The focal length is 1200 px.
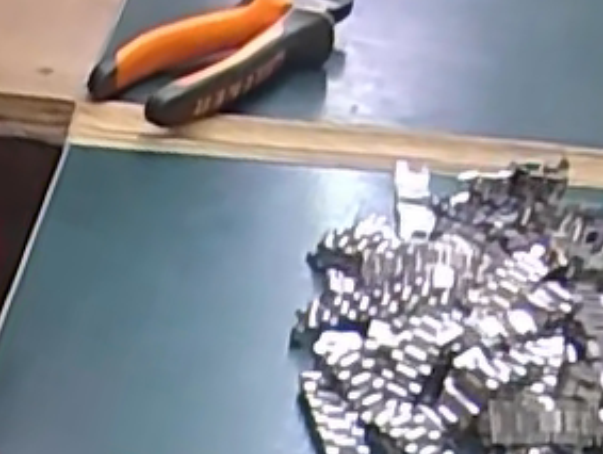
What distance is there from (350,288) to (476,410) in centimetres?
7.0

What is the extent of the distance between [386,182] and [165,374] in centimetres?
15.7

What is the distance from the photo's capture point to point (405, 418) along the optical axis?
352 millimetres

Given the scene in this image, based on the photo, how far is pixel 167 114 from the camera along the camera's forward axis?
507 millimetres

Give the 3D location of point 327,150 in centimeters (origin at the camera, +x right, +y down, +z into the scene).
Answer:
(1.0, -3.2, 50.8)

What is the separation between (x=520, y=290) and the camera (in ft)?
1.262

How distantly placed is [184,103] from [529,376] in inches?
8.29

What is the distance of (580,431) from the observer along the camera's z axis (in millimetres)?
351

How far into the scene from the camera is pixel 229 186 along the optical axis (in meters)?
0.487

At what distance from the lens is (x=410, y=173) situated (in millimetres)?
493

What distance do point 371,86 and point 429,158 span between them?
0.069 metres

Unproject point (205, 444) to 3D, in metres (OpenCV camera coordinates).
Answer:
(-0.028, 0.063, 0.343)

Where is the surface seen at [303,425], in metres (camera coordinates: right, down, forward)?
(0.001, 0.060, 0.362)

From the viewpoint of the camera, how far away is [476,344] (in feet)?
1.185

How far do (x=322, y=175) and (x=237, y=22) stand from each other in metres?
0.113

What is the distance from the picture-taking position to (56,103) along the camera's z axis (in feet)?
1.845

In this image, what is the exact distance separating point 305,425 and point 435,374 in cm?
4.2

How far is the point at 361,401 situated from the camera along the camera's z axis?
358 mm

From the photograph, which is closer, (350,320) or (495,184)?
(350,320)
